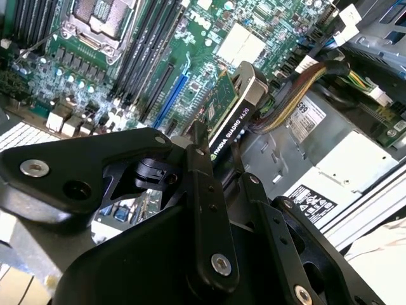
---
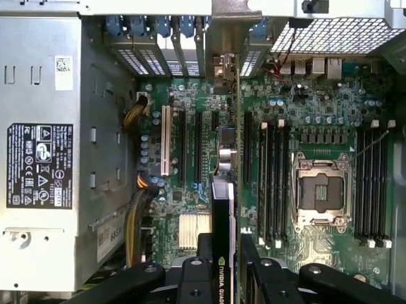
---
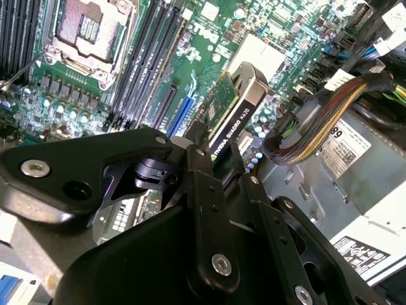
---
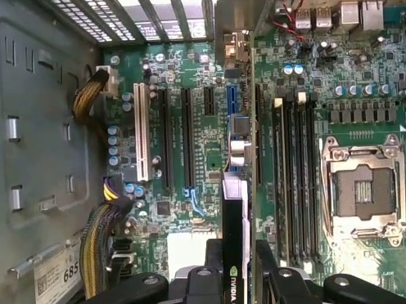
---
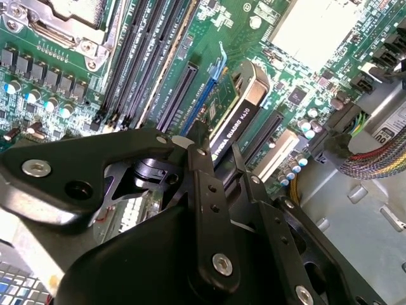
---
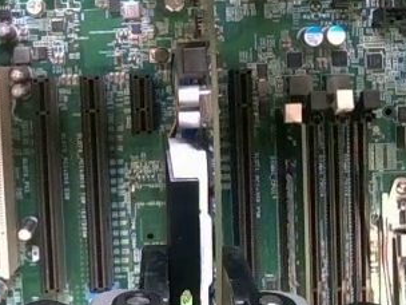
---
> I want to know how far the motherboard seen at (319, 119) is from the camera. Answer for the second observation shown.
0.340 meters
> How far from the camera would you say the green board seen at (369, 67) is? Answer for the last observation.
0.222 meters
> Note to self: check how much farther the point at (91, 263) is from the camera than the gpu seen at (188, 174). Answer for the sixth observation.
0.075 meters
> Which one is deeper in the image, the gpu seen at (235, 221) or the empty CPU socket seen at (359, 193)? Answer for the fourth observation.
the empty CPU socket
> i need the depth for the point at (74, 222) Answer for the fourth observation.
0.245 meters
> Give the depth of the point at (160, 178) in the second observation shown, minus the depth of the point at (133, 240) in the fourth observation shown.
0.049 meters
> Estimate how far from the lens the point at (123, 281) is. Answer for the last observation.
0.228 meters
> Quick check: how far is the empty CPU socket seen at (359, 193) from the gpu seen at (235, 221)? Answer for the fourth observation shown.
0.189 meters
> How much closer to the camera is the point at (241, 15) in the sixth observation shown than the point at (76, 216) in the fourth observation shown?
0.033 meters
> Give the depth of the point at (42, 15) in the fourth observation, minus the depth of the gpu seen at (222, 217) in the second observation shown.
0.068 meters
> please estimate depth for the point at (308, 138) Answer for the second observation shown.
0.344 meters
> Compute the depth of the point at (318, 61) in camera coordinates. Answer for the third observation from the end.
0.284 meters
